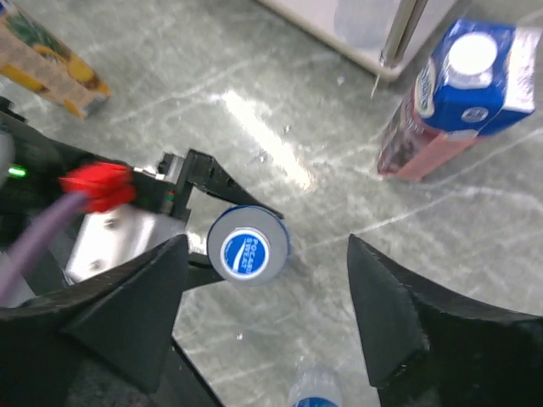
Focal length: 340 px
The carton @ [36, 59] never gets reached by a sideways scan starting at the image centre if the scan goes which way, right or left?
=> Right.
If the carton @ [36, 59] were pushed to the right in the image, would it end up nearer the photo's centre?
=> Yes.
